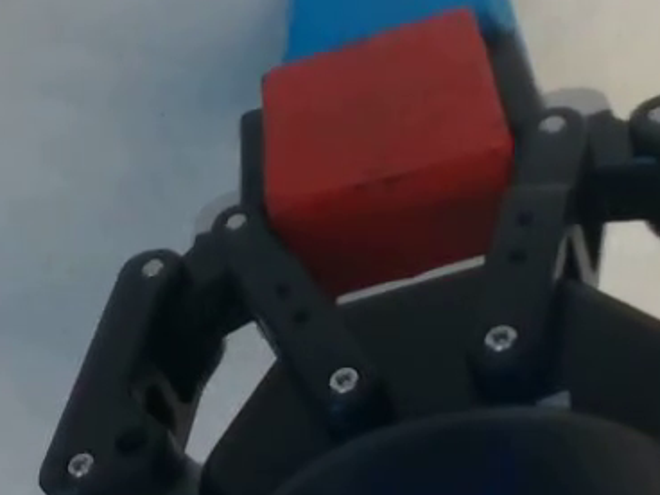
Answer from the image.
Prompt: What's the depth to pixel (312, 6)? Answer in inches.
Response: around 10.7 inches

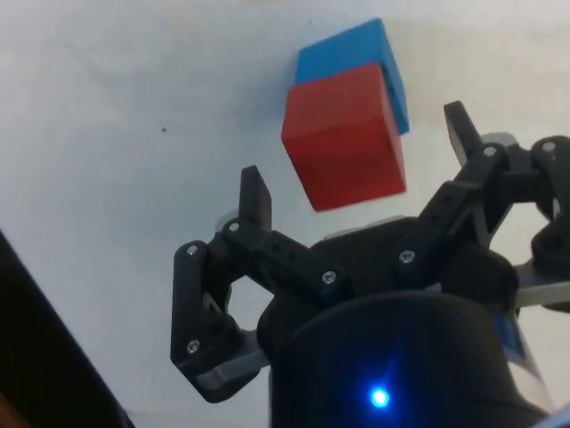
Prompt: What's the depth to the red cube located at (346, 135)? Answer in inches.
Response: around 9.3 inches

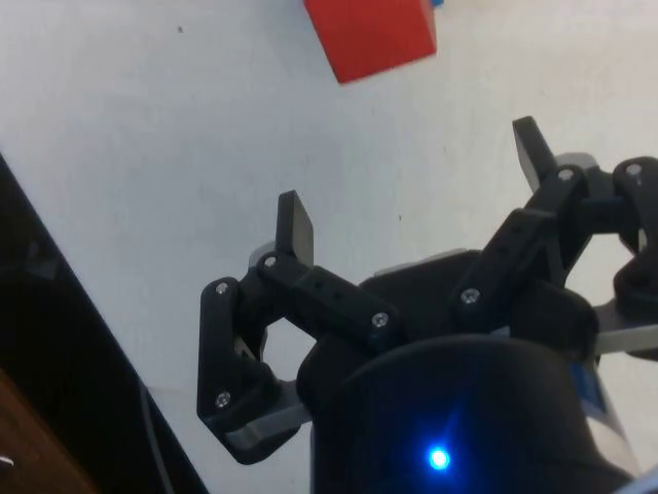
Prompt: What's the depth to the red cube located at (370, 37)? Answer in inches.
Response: around 10.8 inches

